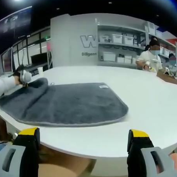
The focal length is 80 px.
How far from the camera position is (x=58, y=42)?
247.6cm

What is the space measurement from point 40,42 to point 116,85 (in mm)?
4052

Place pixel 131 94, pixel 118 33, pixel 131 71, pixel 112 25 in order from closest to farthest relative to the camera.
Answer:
pixel 131 94 < pixel 131 71 < pixel 112 25 < pixel 118 33

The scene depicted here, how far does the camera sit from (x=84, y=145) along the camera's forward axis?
0.167 metres

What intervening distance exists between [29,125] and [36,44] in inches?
170.60

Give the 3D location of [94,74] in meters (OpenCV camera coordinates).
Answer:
(0.055, -0.130, 0.761)

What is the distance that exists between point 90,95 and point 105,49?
2.617 metres

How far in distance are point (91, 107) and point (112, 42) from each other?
2144 mm

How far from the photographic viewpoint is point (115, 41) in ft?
6.108

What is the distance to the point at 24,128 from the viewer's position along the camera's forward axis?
0.188 metres

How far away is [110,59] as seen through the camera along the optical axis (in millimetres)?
2343

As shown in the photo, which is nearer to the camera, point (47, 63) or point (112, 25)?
point (112, 25)

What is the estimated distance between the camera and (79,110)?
0.283 metres

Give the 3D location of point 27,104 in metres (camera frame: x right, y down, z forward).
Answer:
(-0.276, 0.071, 0.297)

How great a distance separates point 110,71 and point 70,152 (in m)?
0.880

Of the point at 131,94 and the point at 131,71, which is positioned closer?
the point at 131,94

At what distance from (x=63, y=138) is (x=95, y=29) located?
304.5 centimetres

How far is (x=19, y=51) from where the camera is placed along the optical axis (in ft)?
10.581

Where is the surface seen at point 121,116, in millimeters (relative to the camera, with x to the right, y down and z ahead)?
(107, 91, 243)

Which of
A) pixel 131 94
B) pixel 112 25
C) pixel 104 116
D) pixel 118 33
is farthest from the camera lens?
pixel 118 33

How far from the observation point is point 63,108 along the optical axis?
0.950ft

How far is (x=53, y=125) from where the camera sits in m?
0.219
